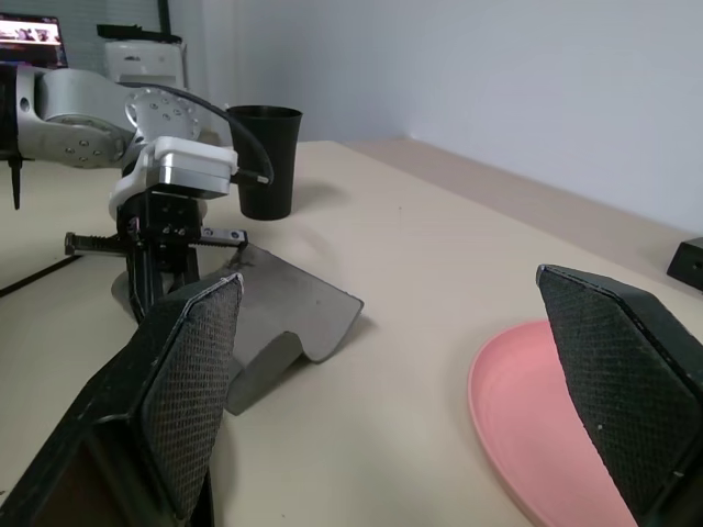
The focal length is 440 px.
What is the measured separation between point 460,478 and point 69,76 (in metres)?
0.34

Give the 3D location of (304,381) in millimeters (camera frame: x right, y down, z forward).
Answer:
(-27, 73, 266)

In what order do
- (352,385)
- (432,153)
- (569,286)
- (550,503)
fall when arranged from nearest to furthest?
(569,286) → (550,503) → (352,385) → (432,153)

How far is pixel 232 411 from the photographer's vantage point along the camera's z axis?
24.0 centimetres

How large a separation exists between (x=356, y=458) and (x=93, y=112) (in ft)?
0.88

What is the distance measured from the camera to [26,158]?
0.955 ft

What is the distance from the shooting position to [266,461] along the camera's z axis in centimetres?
21.5

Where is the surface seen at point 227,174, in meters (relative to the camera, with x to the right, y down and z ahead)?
(-0.073, -0.054, 0.264)

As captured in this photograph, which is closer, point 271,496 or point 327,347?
point 271,496

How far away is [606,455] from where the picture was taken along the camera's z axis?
0.247 feet

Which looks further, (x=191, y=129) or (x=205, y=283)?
(x=191, y=129)

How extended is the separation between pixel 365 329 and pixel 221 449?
0.13 meters

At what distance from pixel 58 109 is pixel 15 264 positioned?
0.557 ft

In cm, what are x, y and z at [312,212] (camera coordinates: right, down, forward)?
(-4.3, -6.0, 52.6)

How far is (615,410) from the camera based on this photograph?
0.07m

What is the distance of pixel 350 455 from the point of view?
221mm

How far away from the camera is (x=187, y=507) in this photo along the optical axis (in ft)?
0.22

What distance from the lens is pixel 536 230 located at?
0.52 m

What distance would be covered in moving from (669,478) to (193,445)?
2.81 inches

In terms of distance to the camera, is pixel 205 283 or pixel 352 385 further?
pixel 352 385

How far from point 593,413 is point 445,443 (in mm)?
167

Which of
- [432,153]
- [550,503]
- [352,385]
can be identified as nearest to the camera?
[550,503]

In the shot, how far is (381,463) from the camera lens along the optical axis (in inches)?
8.57
